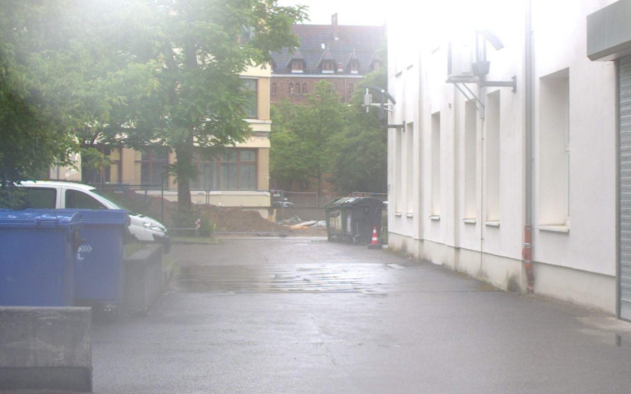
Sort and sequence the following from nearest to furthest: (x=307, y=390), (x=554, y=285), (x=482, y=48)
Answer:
(x=307, y=390)
(x=554, y=285)
(x=482, y=48)

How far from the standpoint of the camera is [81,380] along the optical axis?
9203 millimetres

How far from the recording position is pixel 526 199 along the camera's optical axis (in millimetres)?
21697

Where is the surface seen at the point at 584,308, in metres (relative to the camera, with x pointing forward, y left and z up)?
(18.62, -3.72, -1.53)

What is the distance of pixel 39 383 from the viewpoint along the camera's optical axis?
924 centimetres

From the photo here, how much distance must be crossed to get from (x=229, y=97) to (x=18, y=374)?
36848 millimetres

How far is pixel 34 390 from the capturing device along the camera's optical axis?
9181 mm

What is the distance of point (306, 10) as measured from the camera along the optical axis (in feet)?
161

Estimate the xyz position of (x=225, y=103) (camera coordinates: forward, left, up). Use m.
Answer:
(45.67, 3.03, 3.15)

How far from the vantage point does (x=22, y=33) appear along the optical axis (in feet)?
66.2

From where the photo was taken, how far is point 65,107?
20.1 m

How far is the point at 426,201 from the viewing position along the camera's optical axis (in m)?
31.5

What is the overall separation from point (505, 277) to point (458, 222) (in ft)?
14.4

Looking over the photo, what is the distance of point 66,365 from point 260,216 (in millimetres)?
58718

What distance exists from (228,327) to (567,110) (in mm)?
7458

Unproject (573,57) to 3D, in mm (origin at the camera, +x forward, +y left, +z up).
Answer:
(19293, -3697, 1991)

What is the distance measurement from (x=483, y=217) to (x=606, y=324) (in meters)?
9.63

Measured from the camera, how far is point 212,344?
553 inches

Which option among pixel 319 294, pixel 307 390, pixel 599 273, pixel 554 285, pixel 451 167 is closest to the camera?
pixel 307 390

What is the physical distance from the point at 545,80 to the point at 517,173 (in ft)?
6.56

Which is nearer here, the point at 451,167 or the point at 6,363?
the point at 6,363

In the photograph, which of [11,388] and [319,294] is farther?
[319,294]

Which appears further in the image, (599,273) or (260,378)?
(599,273)
